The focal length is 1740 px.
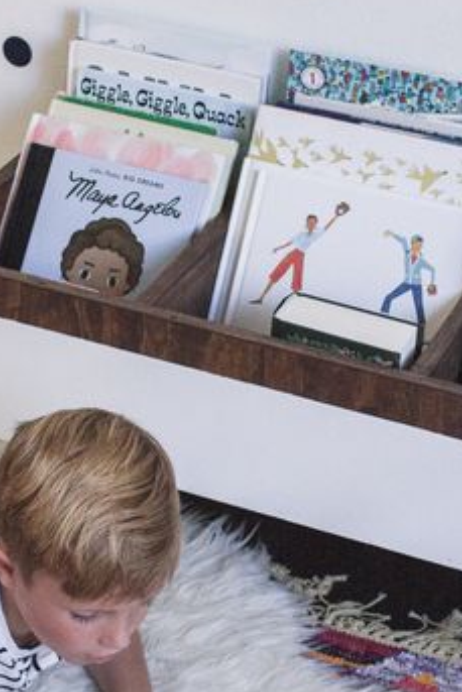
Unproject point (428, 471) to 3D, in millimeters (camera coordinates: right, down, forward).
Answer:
(179, 113, 1589)

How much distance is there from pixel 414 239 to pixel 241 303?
0.61 feet

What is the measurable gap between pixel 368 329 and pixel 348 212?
155mm

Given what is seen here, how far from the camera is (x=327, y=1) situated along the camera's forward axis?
176 cm

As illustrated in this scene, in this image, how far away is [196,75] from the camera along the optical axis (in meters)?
1.82

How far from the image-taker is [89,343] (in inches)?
65.0

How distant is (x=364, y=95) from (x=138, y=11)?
269mm

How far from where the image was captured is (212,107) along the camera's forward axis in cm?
183

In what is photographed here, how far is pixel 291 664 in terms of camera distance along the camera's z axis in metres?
1.68

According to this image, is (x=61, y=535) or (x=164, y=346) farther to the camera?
(x=164, y=346)

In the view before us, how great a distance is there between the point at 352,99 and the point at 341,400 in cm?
37

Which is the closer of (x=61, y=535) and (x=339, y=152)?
(x=61, y=535)

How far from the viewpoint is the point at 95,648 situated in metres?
1.33

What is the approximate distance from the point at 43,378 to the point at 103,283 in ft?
0.43

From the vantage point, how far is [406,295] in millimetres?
1720

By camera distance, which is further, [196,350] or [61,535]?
[196,350]

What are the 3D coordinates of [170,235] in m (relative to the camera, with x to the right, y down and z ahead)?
(-0.06, -0.11, 1.77)

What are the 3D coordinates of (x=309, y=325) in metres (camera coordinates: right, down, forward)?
(0.07, -0.02, 1.64)

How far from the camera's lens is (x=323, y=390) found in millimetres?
1577

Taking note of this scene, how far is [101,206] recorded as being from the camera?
1.77m

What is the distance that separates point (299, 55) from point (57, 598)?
72 centimetres
